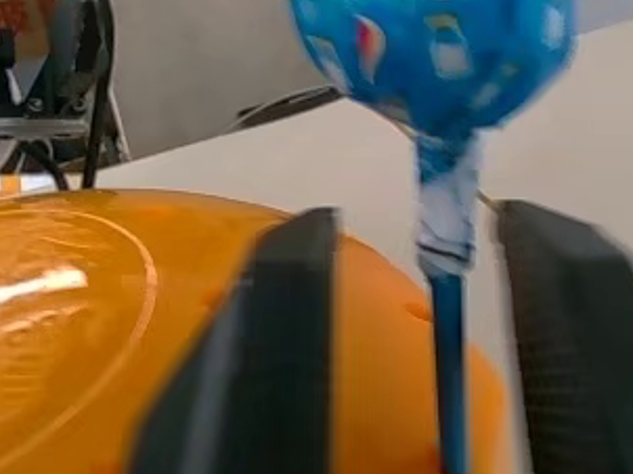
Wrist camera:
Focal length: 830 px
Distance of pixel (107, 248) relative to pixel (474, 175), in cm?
Around 8.1 centimeters.
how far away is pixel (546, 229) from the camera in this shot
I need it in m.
Around 0.090 meters.
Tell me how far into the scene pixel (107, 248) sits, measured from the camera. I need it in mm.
Around 145 millimeters.
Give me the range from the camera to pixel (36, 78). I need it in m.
Around 0.324 meters.
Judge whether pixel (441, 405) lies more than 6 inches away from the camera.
No.
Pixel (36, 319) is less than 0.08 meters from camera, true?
No.
